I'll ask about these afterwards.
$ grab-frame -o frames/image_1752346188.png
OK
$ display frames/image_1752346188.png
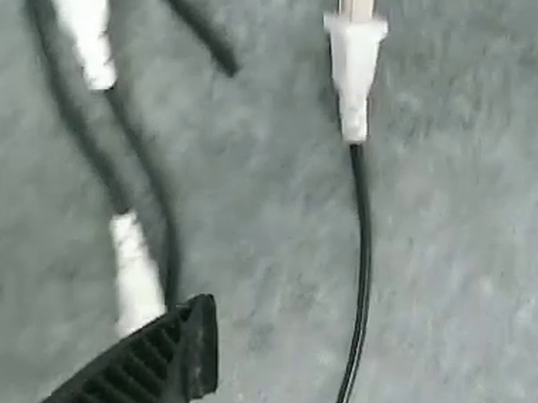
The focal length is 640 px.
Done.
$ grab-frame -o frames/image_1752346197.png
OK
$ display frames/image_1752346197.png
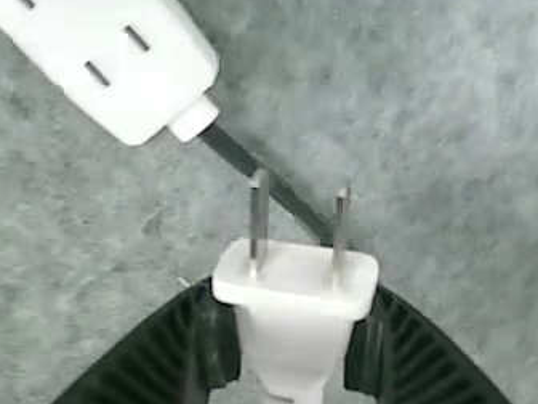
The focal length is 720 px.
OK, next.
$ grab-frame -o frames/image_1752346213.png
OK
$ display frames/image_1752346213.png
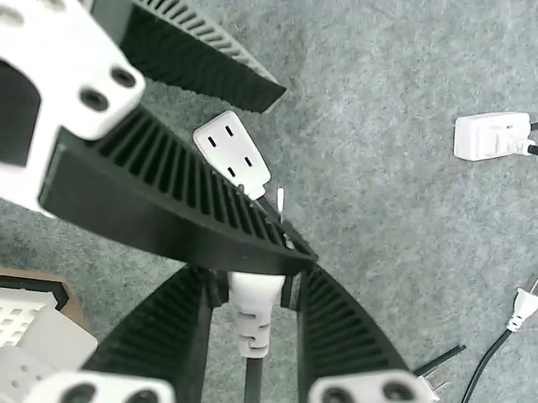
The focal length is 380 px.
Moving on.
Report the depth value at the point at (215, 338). 28.0cm.
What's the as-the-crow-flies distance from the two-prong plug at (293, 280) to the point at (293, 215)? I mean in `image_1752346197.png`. Looks like 7.7cm.
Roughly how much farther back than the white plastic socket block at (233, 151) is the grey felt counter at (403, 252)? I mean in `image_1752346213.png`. The grey felt counter at (403, 252) is farther by 6.5cm.
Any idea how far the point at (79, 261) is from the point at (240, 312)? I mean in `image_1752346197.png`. Estimated: 9.1cm.
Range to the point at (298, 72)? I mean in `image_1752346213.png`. Maybe 24.9cm.
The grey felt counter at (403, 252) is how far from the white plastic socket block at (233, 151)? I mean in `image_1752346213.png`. It's about 16.0cm.
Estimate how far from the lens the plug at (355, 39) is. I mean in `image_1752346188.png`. 19.9cm, roughly.
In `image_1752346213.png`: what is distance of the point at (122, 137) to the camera Somewhere near 8.5cm.
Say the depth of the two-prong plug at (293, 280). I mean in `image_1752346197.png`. Roughly 12.1cm.
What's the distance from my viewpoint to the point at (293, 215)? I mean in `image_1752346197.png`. 19.7cm.
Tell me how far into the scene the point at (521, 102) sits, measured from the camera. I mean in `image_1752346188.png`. It's about 23.3cm away.
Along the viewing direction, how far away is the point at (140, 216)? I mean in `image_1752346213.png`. Estimated at 7.9cm.
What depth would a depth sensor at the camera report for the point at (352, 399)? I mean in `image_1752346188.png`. It's about 24.6cm away.
